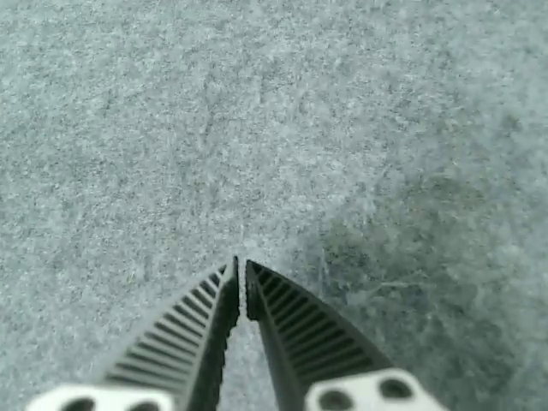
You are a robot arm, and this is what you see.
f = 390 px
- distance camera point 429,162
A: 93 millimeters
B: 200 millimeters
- B
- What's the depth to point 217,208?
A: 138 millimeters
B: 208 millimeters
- B
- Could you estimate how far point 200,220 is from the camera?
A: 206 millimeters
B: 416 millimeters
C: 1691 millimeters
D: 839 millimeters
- A
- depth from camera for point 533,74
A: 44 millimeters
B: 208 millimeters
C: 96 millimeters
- B
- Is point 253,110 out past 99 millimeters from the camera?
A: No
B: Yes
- B
